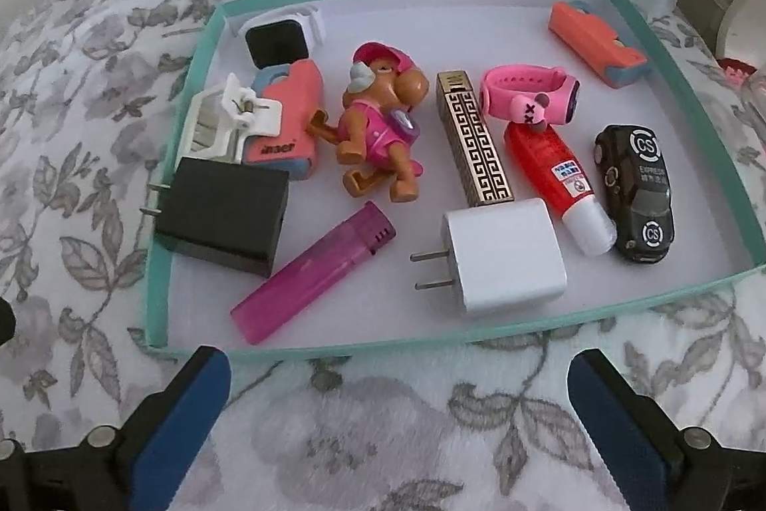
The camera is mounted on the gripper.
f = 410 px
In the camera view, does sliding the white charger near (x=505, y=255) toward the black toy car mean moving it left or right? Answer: Right
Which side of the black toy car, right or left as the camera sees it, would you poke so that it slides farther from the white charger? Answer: Left
